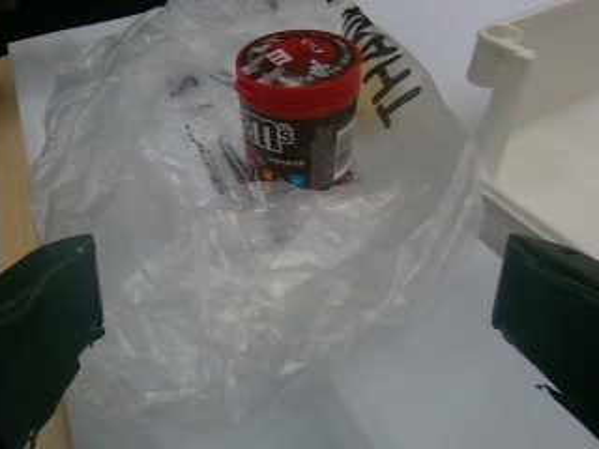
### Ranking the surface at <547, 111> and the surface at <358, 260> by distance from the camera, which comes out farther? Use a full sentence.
For the surface at <547, 111> versus the surface at <358, 260>, the deeper object is the surface at <547, 111>.

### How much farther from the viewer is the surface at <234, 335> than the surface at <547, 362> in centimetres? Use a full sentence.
With the surface at <547, 362> set to zero depth, the surface at <234, 335> sits at 6.8cm.

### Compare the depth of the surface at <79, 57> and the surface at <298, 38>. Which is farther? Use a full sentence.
Between the surface at <79, 57> and the surface at <298, 38>, the more distant from the lens is the surface at <79, 57>.

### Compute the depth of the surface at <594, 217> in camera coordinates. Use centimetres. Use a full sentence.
The distance from the camera to the surface at <594, 217> is 22.9cm.

